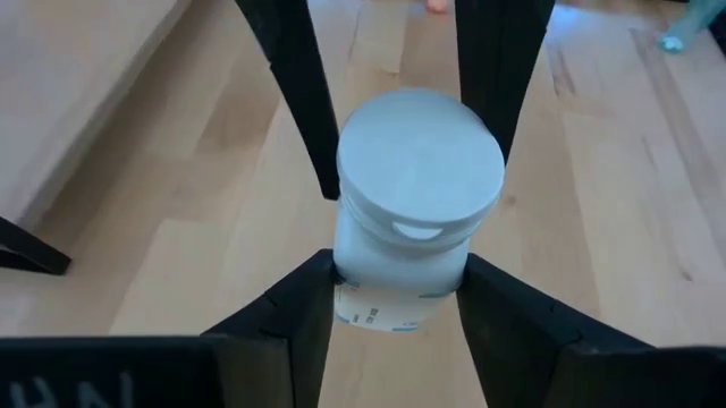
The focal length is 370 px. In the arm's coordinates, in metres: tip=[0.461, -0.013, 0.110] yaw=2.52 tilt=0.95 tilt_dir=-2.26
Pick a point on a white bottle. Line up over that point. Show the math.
White bottle: at (420, 152)
Going straight down, the gripper lands at: (400, 271)
Error right in the picture ≈ -0.002 m
Error up in the picture ≈ 0.011 m
Picture right, in the arm's axes = (cos(yaw), sin(yaw)) = (cos(2.52), sin(2.52)) = (-0.813, 0.582)
Picture up, in the arm's axes = (-sin(yaw), cos(yaw)) = (-0.582, -0.813)
Move = error right × picture right + error up × picture up = -0.002 × (-0.813, 0.582) + 0.011 × (-0.582, -0.813) = (-0.005, -0.010) m
Goal = tip + move = (0.461, -0.013) + (-0.005, -0.010) = (0.456, -0.023) m
Distance to move = √((-0.005)² + (-0.010)²) = 0.011 m
Lined up before moving (within 0.02 m)? 0.011 < 0.02, so yes
